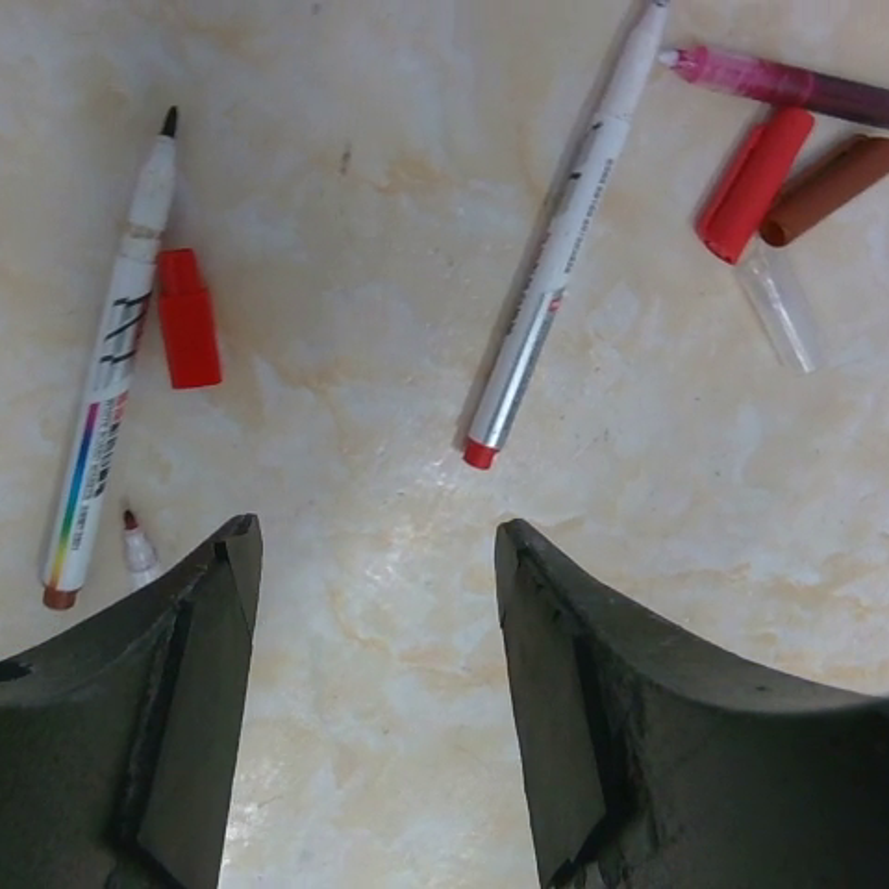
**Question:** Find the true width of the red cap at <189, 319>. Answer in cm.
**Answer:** 1.3 cm

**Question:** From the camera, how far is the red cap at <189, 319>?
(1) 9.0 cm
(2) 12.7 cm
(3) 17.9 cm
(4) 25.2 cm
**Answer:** 3

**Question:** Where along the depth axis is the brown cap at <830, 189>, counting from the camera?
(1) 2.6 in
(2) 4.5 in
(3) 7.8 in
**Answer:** 3

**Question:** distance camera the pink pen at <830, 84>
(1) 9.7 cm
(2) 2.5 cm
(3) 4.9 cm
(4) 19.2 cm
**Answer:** 4

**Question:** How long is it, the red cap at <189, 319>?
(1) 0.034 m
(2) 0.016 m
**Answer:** 1

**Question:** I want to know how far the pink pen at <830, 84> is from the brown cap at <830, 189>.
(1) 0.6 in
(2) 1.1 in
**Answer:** 2

